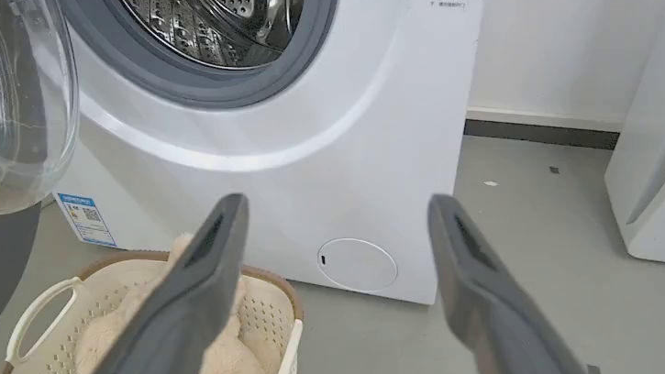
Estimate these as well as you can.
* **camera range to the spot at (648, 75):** 27.4 in
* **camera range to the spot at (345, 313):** 26.8 in
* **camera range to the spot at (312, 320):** 26.3 in
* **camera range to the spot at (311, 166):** 21.2 in
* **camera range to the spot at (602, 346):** 24.5 in
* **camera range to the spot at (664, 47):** 25.6 in
